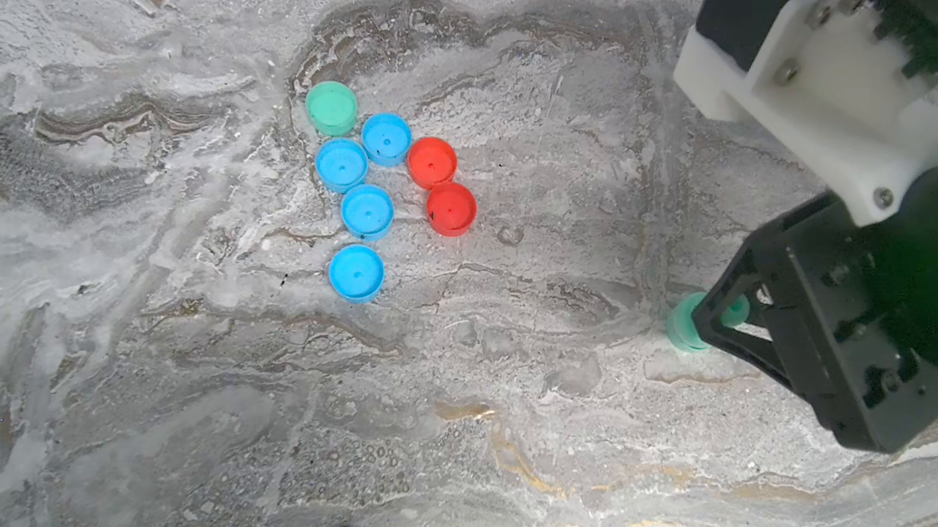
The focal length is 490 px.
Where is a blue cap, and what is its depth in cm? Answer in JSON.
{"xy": [354, 272], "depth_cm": 24.2}
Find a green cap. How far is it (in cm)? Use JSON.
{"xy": [329, 97], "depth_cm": 26.3}
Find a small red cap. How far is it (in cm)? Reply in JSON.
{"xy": [452, 207], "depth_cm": 25.8}
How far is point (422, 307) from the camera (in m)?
0.248
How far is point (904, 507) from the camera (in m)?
0.265
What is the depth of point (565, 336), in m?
0.257
